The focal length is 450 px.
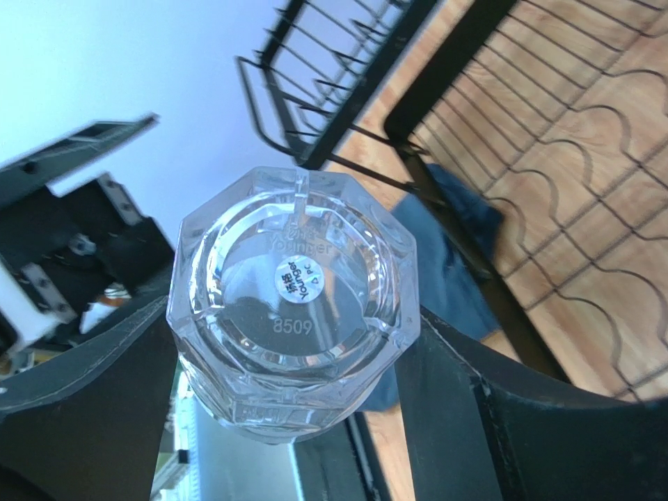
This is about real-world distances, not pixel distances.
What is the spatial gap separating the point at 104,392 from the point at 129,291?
0.246 m

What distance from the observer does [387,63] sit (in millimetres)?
281

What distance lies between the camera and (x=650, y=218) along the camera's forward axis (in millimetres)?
373

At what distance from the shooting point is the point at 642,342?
357 millimetres

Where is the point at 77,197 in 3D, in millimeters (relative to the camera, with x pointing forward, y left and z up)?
(291, 177, 37)

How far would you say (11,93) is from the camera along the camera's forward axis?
24.18 inches

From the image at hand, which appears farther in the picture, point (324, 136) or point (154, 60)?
point (154, 60)

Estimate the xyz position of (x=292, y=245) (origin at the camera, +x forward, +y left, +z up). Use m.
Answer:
(0.116, 0.011, 0.001)

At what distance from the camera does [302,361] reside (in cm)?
10.8

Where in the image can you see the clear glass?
[295, 282]

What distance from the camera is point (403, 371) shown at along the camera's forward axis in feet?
0.394

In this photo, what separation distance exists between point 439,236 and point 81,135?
35.6 cm

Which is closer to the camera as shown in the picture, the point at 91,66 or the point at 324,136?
the point at 324,136

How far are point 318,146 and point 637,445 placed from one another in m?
0.282

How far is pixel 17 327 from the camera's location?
10.10 inches

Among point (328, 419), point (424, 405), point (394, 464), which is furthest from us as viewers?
point (394, 464)

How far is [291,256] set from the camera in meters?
0.116

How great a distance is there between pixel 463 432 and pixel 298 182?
73 millimetres
